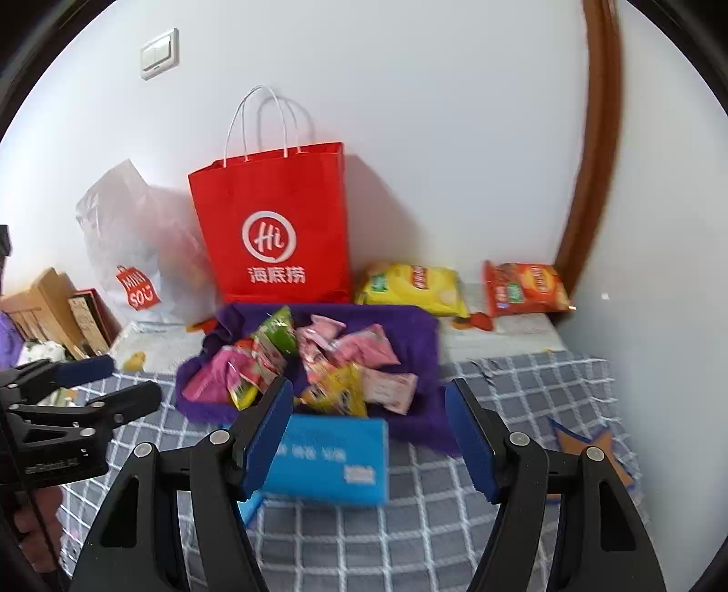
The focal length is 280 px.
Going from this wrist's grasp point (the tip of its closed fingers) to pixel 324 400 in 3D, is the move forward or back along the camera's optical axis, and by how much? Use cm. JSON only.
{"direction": "forward", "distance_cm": 16.1}

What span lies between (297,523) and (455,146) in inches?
22.08

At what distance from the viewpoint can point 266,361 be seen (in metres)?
0.34

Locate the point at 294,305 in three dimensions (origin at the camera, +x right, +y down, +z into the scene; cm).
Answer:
(-12.3, -0.7, 44.7)

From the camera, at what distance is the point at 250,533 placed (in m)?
0.20

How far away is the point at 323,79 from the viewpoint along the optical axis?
31.3 centimetres

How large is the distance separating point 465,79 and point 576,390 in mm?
515

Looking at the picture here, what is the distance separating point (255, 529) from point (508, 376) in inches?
14.86

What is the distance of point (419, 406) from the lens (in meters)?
0.31

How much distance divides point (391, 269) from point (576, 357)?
368 mm

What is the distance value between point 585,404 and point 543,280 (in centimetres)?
26.4

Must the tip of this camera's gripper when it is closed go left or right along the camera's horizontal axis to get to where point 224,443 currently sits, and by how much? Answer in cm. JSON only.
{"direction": "left", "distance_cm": 4.3}

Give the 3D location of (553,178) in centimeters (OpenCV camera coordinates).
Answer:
(35.6, -25.4, 41.4)

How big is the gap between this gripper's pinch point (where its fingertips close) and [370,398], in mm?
210

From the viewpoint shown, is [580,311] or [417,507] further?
[580,311]

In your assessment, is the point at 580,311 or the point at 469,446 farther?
the point at 580,311

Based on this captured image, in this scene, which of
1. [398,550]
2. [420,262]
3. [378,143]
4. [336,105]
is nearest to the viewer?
[398,550]

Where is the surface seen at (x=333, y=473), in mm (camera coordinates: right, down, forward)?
(-32, 145, 218)

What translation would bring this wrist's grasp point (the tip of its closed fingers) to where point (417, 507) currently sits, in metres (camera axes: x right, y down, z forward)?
(0.049, 0.168, 0.106)

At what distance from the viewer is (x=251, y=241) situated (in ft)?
1.26

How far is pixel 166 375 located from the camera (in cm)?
34.8

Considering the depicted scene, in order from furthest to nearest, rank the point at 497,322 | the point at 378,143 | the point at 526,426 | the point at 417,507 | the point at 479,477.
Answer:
1. the point at 497,322
2. the point at 378,143
3. the point at 526,426
4. the point at 417,507
5. the point at 479,477

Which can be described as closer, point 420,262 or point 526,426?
point 526,426

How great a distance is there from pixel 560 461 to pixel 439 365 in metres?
0.33

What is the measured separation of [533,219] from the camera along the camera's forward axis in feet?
1.56

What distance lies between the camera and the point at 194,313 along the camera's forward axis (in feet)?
1.45

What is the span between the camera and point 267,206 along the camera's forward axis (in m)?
0.35
